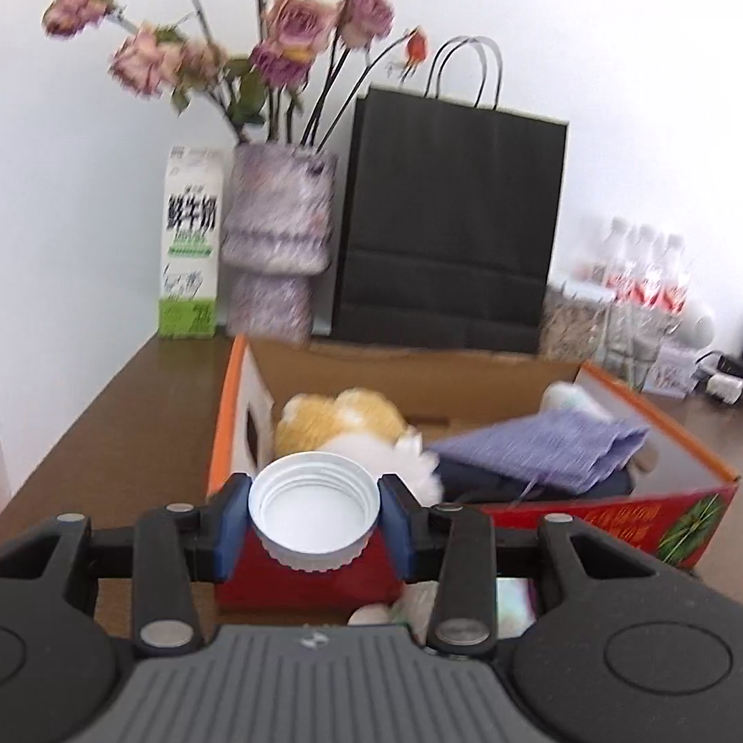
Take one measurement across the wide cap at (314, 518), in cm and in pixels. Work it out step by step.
Physical span ~ 3.4 cm
Endpoints: (311, 451), (317, 570)
Span in the image = sqrt((317 - 311)**2 + (570 - 451)**2) = 119 px
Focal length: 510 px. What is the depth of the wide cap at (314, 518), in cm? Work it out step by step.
Distance = focal length * physical span / span in the image = 510 * 3.4 / 119 = 14.6 cm
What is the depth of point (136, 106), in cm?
61.2
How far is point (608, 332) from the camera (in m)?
0.600
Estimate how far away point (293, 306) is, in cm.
60.6
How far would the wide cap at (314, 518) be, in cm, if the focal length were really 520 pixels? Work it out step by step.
Distance = focal length * physical span / span in the image = 520 * 3.4 / 119 = 14.9 cm
